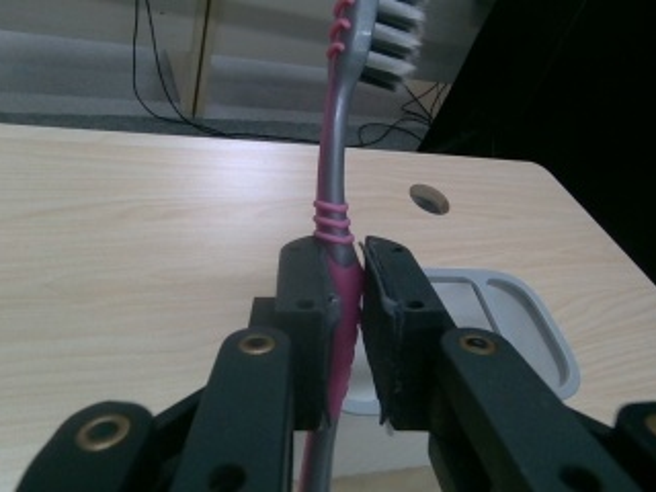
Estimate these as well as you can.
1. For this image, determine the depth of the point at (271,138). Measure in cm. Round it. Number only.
171
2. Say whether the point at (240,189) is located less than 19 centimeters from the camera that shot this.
no
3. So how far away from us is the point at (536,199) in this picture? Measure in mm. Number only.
584
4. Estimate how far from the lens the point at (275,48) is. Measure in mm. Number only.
1533
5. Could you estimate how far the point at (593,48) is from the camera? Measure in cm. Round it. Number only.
117
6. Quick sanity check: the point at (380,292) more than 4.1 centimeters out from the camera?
yes
